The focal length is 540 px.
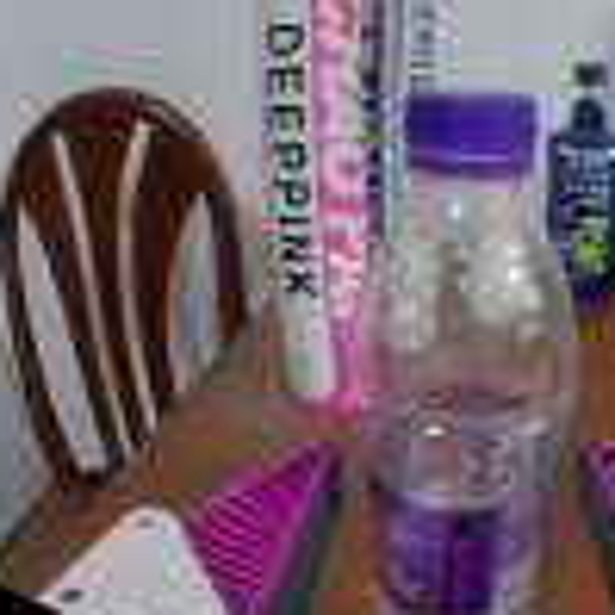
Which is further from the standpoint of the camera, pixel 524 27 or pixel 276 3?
pixel 524 27

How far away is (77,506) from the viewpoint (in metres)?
0.757

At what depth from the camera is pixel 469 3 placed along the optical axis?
22.02 inches

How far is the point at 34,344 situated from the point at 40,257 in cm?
12.7

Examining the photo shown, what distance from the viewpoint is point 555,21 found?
1.754 feet

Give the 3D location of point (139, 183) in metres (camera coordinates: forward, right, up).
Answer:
(0.653, -0.219, 0.146)

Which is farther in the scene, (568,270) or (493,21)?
(493,21)

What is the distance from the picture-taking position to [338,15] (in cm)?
28.3

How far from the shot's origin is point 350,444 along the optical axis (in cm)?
35.8

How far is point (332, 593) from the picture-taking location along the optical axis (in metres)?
0.250

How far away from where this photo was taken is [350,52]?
0.296 meters

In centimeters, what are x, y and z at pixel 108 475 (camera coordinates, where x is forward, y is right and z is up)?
(80.7, -33.7, -27.2)

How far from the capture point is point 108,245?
0.691 metres

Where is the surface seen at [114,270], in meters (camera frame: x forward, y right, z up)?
(0.701, -0.265, 0.042)

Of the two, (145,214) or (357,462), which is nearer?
(357,462)

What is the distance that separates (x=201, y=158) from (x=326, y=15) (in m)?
0.341

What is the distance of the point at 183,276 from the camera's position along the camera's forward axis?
0.719 meters

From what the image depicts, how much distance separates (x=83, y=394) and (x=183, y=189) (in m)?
0.408

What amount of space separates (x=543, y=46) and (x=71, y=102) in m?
0.611

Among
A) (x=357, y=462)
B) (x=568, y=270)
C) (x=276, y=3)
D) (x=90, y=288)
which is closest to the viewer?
(x=276, y=3)

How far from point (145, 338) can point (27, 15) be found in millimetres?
587

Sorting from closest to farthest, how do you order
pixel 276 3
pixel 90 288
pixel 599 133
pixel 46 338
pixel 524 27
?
1. pixel 276 3
2. pixel 599 133
3. pixel 524 27
4. pixel 90 288
5. pixel 46 338

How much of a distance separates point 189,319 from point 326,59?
511 millimetres
